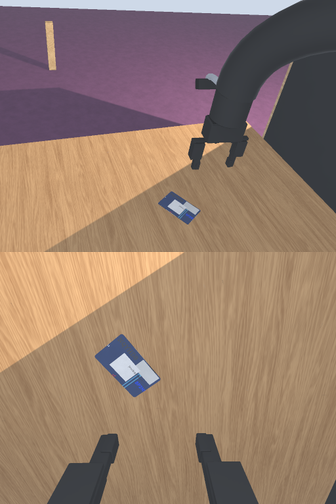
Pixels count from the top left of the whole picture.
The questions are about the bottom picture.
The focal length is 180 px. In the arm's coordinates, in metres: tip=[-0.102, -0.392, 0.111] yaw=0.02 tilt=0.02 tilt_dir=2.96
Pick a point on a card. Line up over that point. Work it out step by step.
Card: at (127, 366)
Going straight down, the gripper lands at: (162, 374)
Error right in the image: about -0.050 m
Error up in the image: about 0.013 m
Image right, in the arm's axes = (cos(yaw), sin(yaw)) = (cos(0.02), sin(0.02)) = (1.000, 0.020)
Image up, in the arm's axes = (-sin(yaw), cos(yaw)) = (-0.020, 1.000)
Move = error right * image right + error up * image up = -0.050 * (1.000, 0.020) + 0.013 * (-0.020, 1.000) = (-0.050, 0.012) m
New position = tip + move = (-0.102, -0.392) + (-0.050, 0.012) = (-0.152, -0.380) m
Distance to move = sqrt((-0.050)^2 + 0.012^2) = 0.051 m
Lined up before moving (within 0.02 m)? 0.051 >= 0.02, so no
